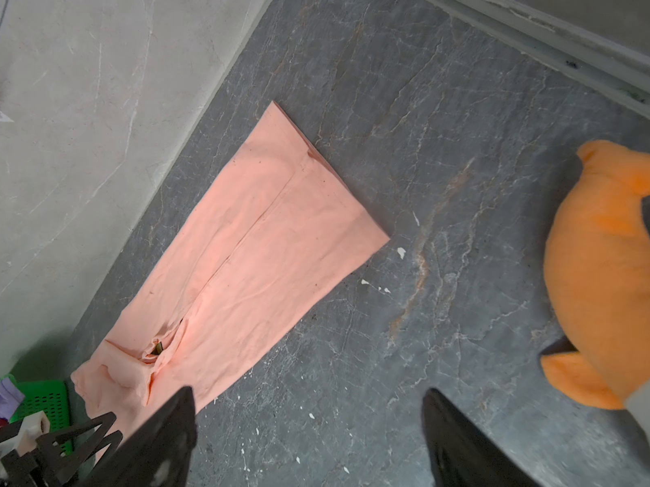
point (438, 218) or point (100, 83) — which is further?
point (100, 83)

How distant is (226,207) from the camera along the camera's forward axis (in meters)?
0.394

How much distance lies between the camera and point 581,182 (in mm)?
188

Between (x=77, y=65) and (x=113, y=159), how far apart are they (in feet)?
0.447

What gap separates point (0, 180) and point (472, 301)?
2.037 feet

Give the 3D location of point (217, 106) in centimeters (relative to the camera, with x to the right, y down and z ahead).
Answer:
(-17.6, -20.8, 43.3)

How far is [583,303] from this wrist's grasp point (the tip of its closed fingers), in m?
0.185

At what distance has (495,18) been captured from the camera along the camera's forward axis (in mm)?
260

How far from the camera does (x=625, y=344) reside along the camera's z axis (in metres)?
0.161

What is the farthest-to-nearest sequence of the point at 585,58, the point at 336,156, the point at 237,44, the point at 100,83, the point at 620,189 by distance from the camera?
the point at 237,44
the point at 100,83
the point at 336,156
the point at 585,58
the point at 620,189

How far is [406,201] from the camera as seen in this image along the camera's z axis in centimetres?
27.9

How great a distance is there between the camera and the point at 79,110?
369 mm

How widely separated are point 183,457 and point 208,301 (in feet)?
1.148

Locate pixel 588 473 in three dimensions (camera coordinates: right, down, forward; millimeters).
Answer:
(184, 150, 201)

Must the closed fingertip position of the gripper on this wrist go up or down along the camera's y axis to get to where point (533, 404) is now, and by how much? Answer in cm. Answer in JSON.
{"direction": "down", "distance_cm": 6.5}

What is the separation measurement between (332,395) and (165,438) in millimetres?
255

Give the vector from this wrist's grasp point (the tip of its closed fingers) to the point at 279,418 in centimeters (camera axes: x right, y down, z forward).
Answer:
(-4.8, 14.3, 22.6)

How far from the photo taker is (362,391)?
278mm

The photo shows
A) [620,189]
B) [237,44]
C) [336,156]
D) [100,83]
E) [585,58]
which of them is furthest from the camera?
[237,44]

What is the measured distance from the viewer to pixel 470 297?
0.244m

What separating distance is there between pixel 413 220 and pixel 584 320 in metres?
0.137

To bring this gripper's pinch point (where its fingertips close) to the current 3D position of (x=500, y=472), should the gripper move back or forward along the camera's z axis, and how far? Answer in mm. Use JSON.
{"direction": "back", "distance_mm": 28}

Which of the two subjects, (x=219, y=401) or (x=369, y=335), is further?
(x=219, y=401)

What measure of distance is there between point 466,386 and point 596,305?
0.112 metres

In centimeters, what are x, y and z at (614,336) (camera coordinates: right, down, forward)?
(16.5, 4.9, 16.5)

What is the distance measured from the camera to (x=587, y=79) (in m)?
0.225

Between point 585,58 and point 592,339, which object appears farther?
point 585,58
